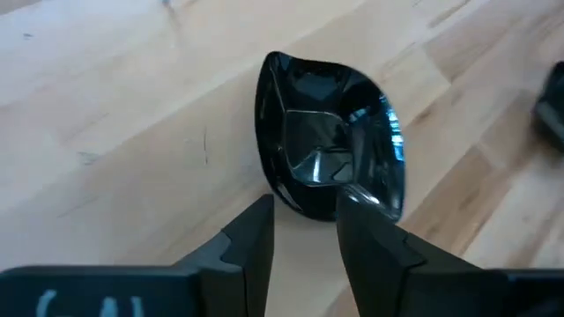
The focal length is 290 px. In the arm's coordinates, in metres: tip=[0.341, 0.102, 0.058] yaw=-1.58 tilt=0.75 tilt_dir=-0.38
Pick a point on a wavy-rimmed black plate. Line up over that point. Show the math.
Wavy-rimmed black plate: pixel (330, 145)
Going straight down, the gripper lands at: (272, 226)
Gap right in the image ~ 0.025 m
Gap up in the image ~ 0.041 m
Image right, in the arm's axes = (cos(yaw), sin(yaw)) = (cos(-1.58), sin(-1.58)) = (-0.009, -1.000)
Image up, in the arm's axes = (-sin(yaw), cos(yaw)) = (1.000, -0.009)
Move = gap right * image right + gap up * image up = 0.025 * (-0.009, -1.000) + 0.041 * (1.000, -0.009) = (0.041, -0.025) m
Target = tip + move = (0.341, 0.102) + (0.041, -0.025) = (0.382, 0.077) m
Length of the move = sqrt(0.041**2 + (-0.025)**2) = 0.048 m
Lined up already (within 0.02 m)? 0.048 >= 0.02, so no
